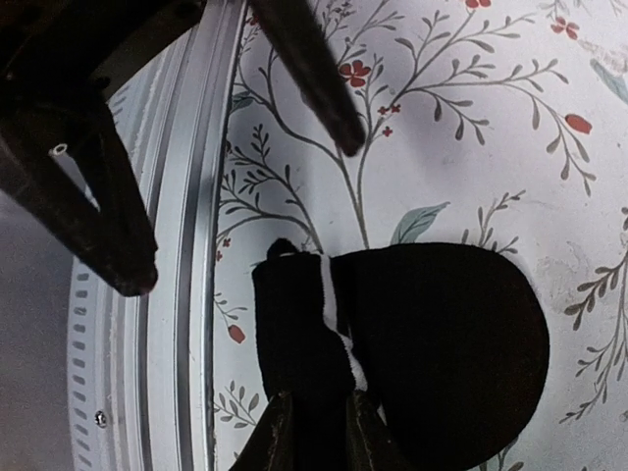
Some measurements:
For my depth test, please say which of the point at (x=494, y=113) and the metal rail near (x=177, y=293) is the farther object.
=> metal rail near (x=177, y=293)
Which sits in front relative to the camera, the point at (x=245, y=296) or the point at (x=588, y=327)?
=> point at (x=588, y=327)
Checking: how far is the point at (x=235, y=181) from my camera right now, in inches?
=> 6
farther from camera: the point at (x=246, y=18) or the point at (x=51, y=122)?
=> point at (x=246, y=18)
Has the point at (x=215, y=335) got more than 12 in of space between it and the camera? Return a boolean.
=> False
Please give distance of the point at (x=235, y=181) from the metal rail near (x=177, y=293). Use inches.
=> 2
